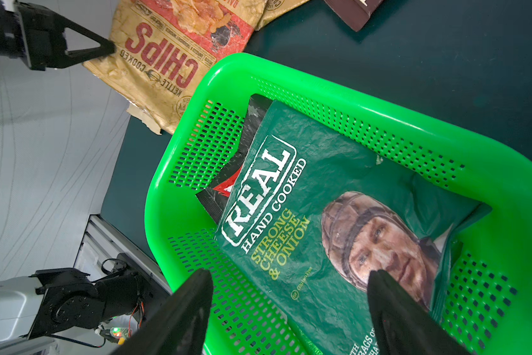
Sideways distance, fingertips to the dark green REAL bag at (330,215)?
1.8 inches right.
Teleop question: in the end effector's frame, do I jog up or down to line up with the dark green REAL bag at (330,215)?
Down.
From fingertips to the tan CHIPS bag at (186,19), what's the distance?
16.6 inches.
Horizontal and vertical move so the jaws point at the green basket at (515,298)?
5.3 inches right, 1.5 inches down.
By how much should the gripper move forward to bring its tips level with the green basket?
0.7 inches.
